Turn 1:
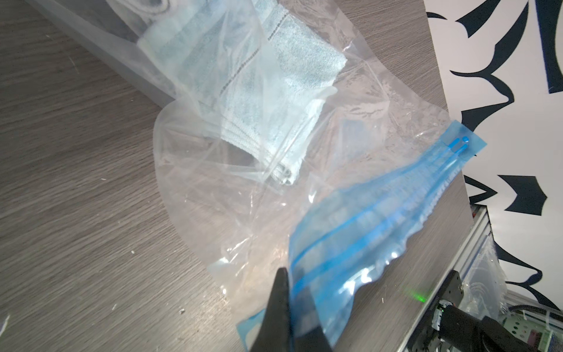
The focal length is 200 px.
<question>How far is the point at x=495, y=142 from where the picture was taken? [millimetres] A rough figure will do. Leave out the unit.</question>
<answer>462</answer>
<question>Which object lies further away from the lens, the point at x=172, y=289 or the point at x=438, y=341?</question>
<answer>point at x=438, y=341</answer>
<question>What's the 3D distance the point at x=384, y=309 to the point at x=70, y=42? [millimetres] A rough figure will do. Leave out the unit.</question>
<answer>495</answer>
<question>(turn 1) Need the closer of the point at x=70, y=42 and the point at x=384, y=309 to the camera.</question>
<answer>point at x=70, y=42</answer>
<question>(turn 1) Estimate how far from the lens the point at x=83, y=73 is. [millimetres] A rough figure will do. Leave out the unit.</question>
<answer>158</answer>
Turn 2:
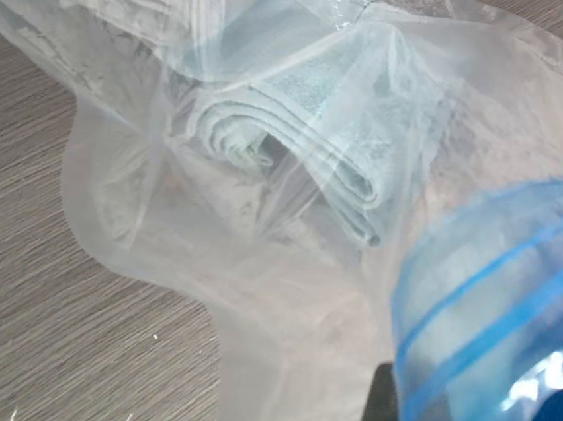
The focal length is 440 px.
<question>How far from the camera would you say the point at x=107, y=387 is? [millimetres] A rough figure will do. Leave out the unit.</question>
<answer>315</answer>
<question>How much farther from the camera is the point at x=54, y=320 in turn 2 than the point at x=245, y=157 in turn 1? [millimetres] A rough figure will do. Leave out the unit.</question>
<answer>106</answer>
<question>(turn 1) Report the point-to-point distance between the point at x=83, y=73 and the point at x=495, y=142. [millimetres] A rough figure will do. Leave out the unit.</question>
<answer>723</answer>
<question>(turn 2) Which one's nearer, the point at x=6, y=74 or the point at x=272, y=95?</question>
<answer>point at x=272, y=95</answer>
